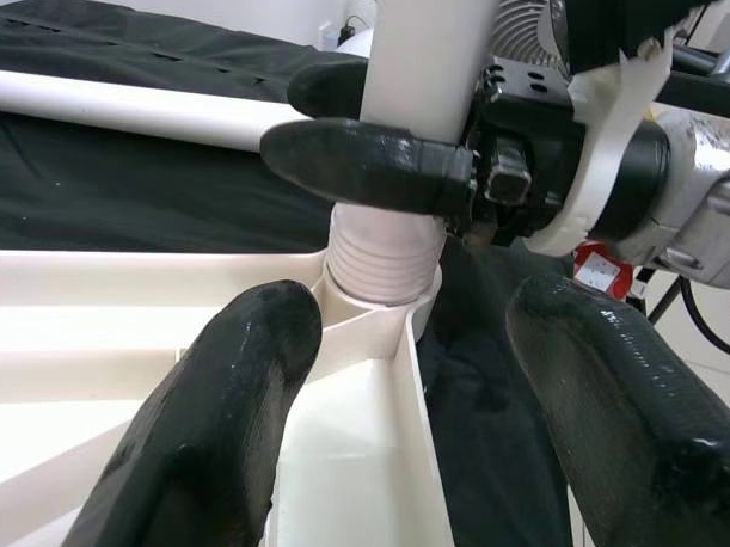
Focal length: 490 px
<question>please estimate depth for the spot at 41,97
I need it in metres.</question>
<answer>It's about 0.296 m away.</answer>
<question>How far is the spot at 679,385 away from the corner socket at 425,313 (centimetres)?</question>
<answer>14.3 cm or so.</answer>
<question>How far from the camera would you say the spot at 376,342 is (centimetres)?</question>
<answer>About 19.4 cm.</answer>
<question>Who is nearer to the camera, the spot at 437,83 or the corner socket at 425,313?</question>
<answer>The spot at 437,83 is nearer.</answer>
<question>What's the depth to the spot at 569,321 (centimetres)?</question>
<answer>Depth: 7.6 cm.</answer>
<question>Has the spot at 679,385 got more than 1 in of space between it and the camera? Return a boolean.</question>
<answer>True</answer>
